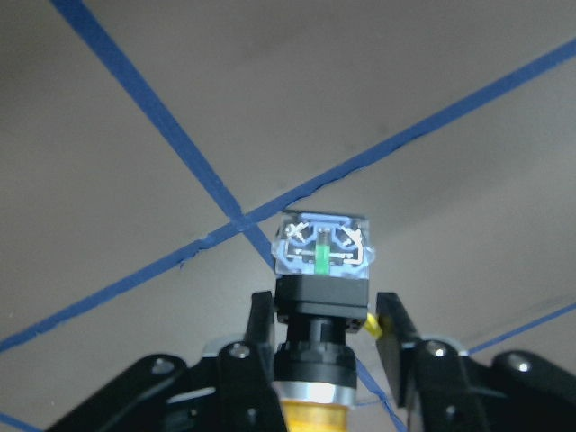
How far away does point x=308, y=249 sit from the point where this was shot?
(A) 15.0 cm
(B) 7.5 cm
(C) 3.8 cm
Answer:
A
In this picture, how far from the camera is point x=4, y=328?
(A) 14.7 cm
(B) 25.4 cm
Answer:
B
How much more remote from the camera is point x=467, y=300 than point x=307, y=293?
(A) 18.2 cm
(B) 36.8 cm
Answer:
A
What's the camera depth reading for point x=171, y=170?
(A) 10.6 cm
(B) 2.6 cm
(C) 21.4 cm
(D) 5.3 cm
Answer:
C
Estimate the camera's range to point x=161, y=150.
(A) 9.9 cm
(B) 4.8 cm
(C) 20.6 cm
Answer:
C
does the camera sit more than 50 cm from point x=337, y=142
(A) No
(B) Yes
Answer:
A
